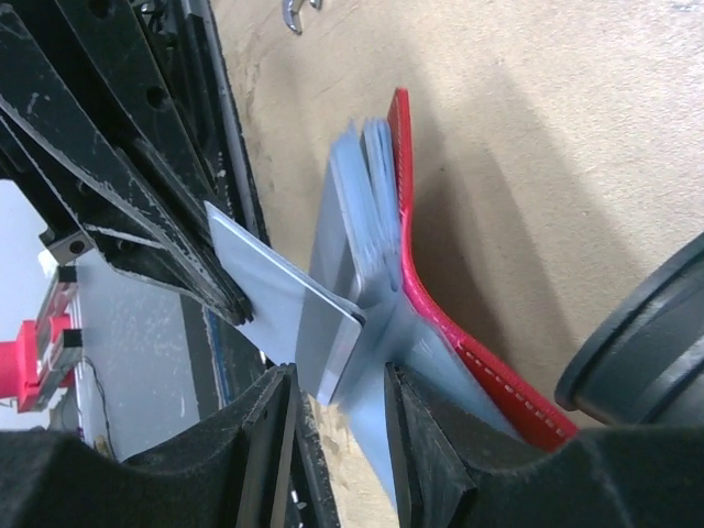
> Range to the grey credit card at (285,298)? Roughly is fine.
It's 14 cm away.
> Tell me the distance from the viewpoint to point (188,232). Roughly is fine.
Depth: 17 cm.
> Distance from camera to point (542,238): does it exceed 7 cm? Answer yes or no.
yes
> For this photo, is point (265,349) or point (249,465) closer to the camera?
That would be point (249,465).
> distance camera point (356,296)
Roughly is fine.
I'd say 13 cm.
> How far is the grey credit card at (285,298) to point (188,232)? Roughly is fine.
Just about 5 cm.
